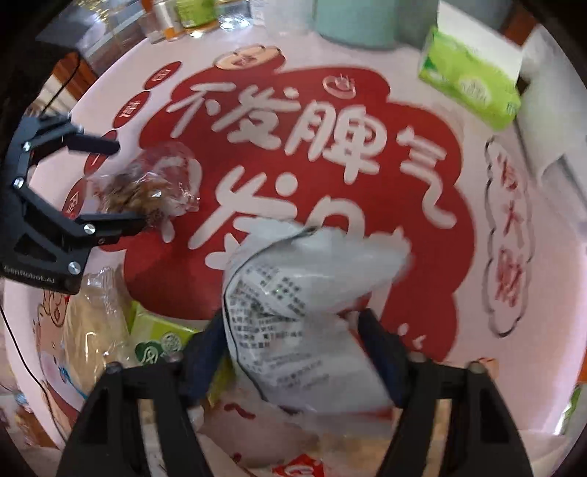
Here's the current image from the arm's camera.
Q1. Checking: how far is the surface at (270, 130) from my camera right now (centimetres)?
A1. I'd say 15.7 cm.

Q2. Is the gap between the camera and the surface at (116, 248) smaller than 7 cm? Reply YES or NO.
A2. NO

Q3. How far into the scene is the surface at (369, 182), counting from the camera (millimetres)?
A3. The depth is 146 mm.

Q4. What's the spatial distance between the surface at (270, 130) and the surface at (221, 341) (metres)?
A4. Roughly 0.151 m in a straight line.

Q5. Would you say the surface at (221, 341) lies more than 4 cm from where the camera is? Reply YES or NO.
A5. YES

